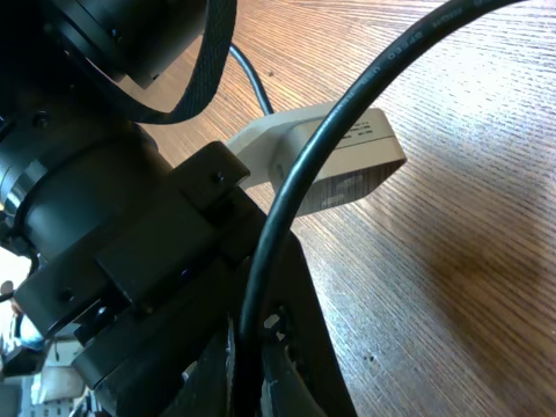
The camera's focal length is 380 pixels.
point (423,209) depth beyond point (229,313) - 3.7 inches
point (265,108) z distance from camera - 11.7 inches
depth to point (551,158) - 6.3 inches
